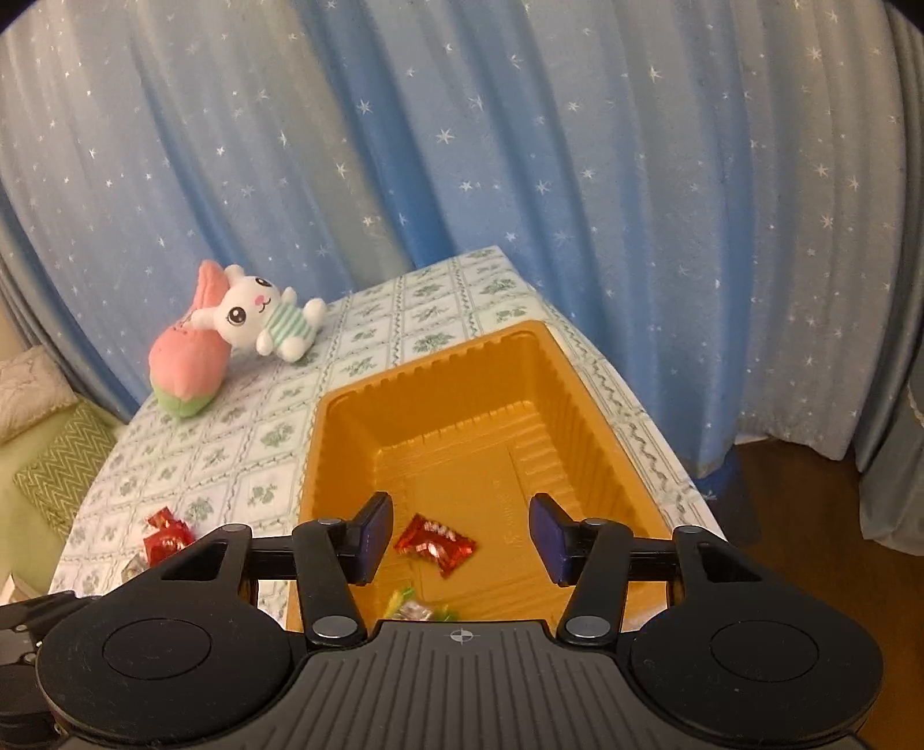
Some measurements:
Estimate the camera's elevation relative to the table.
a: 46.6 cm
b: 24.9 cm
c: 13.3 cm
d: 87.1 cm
b: 24.9 cm
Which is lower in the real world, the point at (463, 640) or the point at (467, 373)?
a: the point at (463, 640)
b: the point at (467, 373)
b: the point at (467, 373)
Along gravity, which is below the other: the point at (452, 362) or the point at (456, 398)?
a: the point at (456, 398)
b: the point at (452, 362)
a: the point at (456, 398)
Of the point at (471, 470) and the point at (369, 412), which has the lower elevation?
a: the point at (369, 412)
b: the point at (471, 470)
b: the point at (471, 470)
